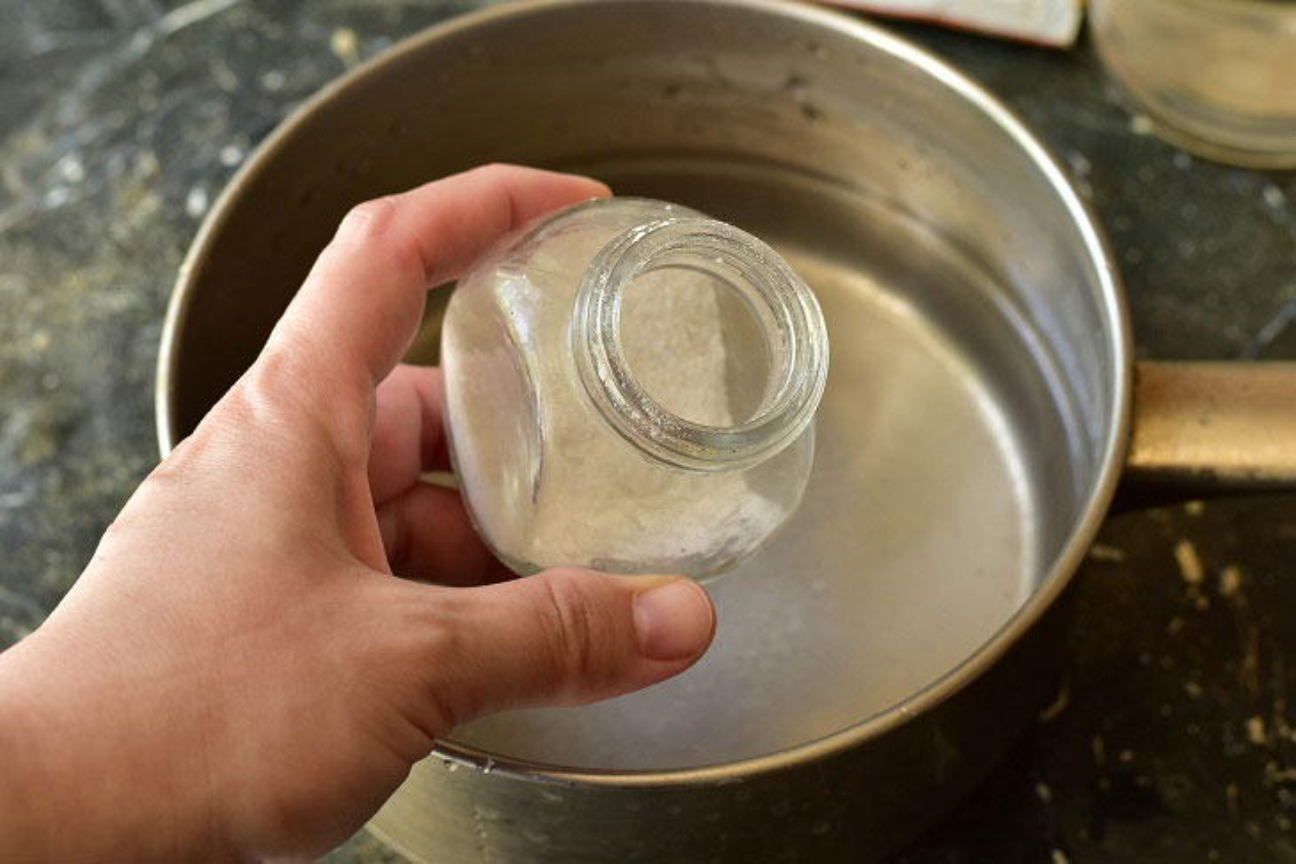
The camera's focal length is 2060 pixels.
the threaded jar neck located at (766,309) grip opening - 5 cm
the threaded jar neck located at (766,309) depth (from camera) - 38 cm
